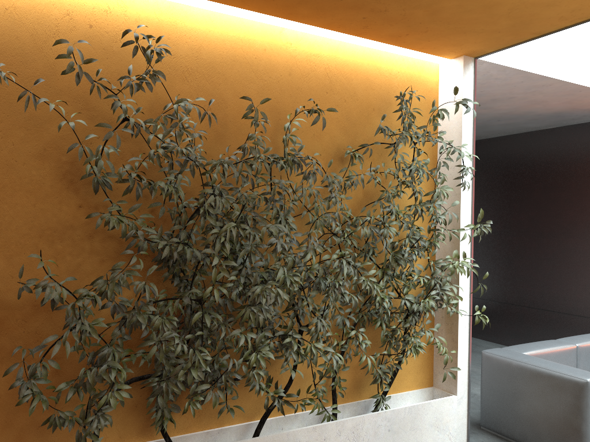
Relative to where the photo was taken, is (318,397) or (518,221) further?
(518,221)

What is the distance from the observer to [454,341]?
3.92 meters

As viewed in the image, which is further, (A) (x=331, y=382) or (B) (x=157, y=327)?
(A) (x=331, y=382)

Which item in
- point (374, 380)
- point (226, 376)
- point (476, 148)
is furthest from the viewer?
point (476, 148)

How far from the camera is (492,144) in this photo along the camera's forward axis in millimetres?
7496

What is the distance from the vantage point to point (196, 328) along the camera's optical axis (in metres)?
2.92

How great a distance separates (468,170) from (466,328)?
47.8 inches

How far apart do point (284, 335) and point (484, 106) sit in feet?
12.3

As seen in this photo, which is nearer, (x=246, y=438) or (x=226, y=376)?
(x=226, y=376)

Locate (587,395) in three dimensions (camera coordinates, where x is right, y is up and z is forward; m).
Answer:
(2.00, -1.20, 3.50)

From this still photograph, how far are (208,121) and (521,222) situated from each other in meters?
5.56

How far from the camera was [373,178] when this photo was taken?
11.4 ft

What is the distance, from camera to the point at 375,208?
381 cm

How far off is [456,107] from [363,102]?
0.65 m

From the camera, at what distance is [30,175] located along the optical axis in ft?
8.78

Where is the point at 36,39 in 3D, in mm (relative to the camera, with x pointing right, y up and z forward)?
(-1359, 954, 2681)

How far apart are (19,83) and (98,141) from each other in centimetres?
47

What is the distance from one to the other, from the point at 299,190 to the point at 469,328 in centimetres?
177

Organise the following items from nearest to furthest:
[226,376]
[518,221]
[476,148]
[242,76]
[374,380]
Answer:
[226,376] < [242,76] < [374,380] < [518,221] < [476,148]

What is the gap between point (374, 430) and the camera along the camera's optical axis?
3497 mm

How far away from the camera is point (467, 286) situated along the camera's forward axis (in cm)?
394

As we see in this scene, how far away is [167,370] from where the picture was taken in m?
2.84

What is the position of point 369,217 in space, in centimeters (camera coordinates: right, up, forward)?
(47, 2, 328)
